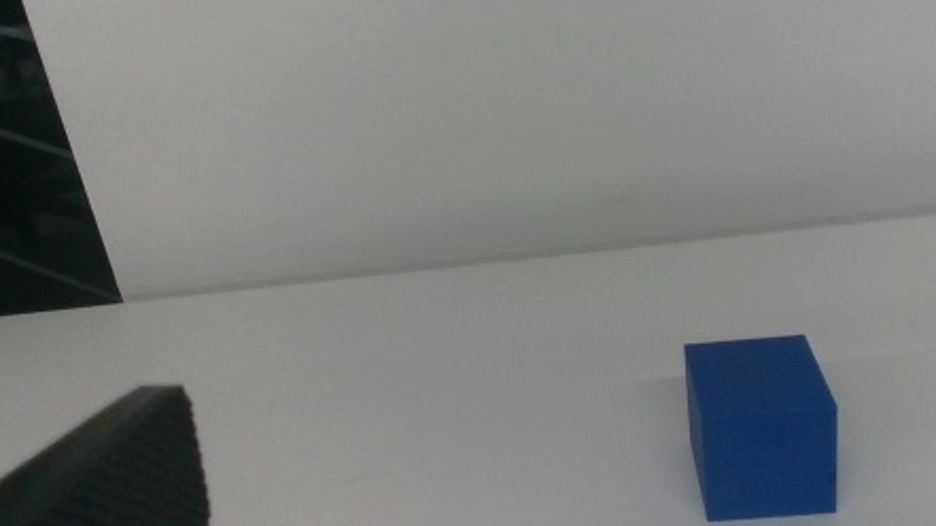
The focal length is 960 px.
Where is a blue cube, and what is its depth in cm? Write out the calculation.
Position in the image: (760, 427)
Edges: (757, 340), (771, 515)
Apparent size = sqrt((771 - 757)^2 + (515 - 340)^2) = 176 px
Physical size: about 6.7 cm
Depth = focal length * physical size / apparent size = 960 * 6.7 / 176 = 36.5 cm
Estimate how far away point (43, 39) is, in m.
0.583
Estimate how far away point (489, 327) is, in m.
0.529
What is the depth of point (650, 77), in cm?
60.3
